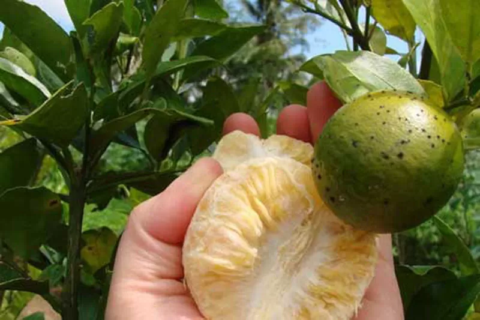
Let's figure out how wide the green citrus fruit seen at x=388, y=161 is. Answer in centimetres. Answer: about 6.4 cm
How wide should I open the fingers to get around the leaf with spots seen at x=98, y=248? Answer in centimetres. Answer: about 2.9 cm
